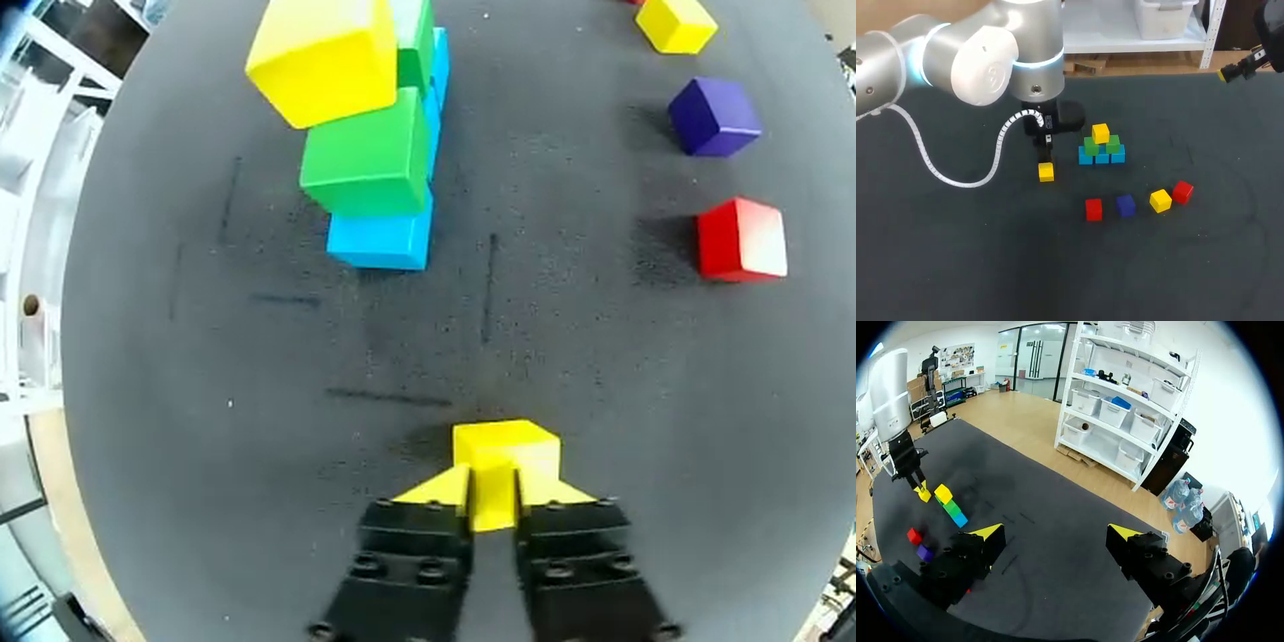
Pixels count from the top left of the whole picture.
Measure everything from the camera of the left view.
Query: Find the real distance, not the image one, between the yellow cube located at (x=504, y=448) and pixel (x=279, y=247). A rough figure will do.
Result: 125 mm
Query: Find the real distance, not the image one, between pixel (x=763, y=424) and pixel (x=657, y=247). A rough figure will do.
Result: 111 mm
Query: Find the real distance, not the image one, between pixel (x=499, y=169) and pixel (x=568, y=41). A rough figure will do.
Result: 91 mm
